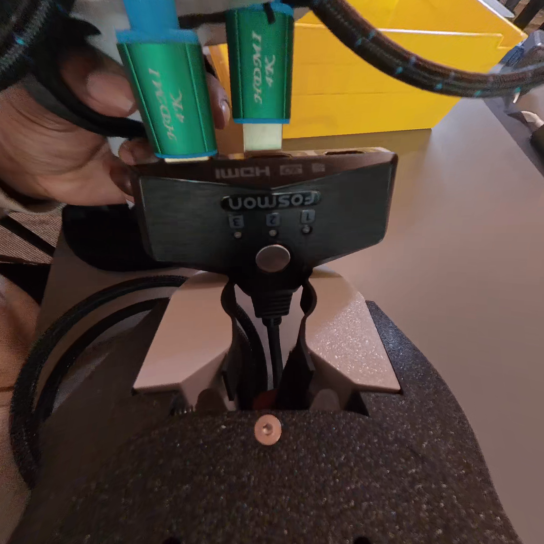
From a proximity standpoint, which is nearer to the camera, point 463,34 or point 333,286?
point 333,286

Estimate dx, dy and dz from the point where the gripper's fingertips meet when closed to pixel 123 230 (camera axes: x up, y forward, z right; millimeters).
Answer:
(24, 32, -113)

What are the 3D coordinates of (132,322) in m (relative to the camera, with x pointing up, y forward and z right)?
(-0.037, 0.166, -0.102)

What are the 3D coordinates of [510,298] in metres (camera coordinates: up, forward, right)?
(-0.026, 0.223, 0.233)

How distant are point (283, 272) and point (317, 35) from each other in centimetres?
20.0

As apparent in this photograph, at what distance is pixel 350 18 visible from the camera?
2.44 inches

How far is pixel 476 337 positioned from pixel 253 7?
0.264 meters

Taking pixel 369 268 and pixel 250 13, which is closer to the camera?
pixel 250 13

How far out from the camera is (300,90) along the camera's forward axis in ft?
0.712

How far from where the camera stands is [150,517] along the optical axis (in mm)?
39

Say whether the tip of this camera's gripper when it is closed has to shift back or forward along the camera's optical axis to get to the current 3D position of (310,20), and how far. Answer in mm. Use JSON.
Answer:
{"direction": "forward", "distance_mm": 168}

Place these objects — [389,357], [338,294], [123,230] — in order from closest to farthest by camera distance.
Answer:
[389,357]
[338,294]
[123,230]

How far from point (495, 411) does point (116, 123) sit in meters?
0.301

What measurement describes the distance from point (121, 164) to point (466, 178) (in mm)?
372

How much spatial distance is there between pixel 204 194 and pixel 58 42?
2.44 inches

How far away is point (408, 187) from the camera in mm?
267

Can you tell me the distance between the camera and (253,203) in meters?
0.083

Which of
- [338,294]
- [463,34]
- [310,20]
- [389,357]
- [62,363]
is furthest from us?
[310,20]

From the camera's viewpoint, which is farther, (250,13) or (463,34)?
(463,34)

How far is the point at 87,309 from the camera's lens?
0.140 metres

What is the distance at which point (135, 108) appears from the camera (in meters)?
0.084

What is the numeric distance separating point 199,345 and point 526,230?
0.379 m

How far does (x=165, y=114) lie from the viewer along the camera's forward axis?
68 millimetres

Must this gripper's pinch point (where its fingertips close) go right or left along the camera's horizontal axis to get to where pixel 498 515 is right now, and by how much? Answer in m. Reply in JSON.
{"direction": "right", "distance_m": 0.044}

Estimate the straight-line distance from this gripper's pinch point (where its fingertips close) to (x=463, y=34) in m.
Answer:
0.278

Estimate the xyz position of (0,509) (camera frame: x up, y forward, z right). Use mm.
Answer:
(-123, 119, -141)

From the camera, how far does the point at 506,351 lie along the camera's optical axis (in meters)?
0.199
